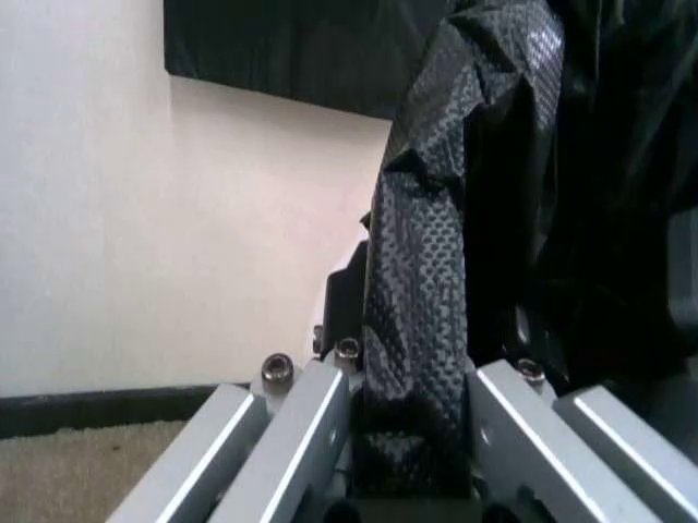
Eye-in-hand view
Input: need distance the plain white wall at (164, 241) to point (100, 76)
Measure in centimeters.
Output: 15.0 centimetres
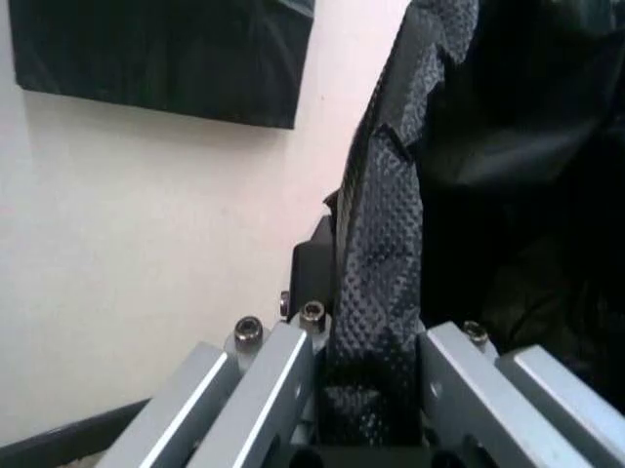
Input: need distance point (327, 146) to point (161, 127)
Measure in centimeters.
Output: 24.8 centimetres
